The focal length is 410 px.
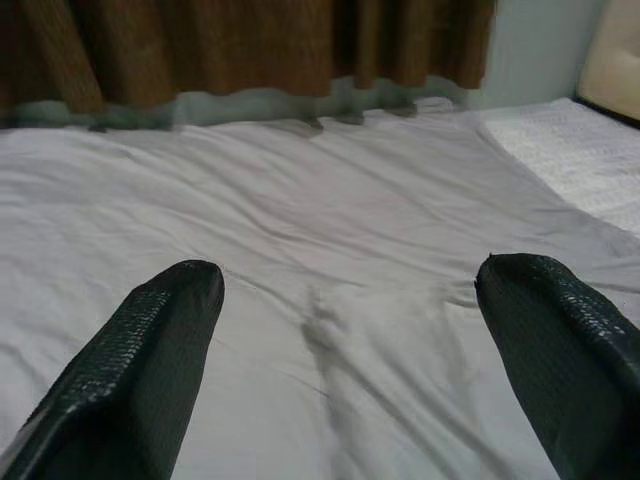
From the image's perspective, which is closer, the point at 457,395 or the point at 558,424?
the point at 558,424

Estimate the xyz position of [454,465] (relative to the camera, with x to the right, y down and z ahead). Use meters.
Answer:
(0.104, 0.182, 0.322)

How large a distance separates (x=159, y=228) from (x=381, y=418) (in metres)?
0.476

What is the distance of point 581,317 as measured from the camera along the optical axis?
0.067 m

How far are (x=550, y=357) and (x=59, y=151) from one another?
3.316 ft

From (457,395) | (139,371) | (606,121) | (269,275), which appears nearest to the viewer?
(139,371)

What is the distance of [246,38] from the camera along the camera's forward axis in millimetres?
913

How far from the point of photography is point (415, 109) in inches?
42.43

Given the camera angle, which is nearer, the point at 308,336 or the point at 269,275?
the point at 308,336

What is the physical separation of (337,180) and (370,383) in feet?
1.638

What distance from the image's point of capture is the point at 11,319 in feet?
1.622

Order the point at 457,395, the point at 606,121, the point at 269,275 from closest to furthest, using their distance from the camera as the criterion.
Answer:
the point at 457,395, the point at 269,275, the point at 606,121

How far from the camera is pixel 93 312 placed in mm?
509

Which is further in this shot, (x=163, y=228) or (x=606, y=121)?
(x=606, y=121)

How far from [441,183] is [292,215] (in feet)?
1.009

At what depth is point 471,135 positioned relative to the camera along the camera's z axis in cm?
95.9

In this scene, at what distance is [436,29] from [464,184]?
0.420 meters

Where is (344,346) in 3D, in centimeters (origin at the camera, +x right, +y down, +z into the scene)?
(1.9, 10.6, 39.9)

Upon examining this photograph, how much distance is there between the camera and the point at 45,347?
18.21 inches

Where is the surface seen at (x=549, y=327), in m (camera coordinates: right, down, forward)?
(0.041, 0.016, 0.072)

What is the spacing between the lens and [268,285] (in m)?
0.551

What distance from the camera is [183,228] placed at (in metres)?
0.659

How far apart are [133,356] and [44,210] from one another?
0.777 meters
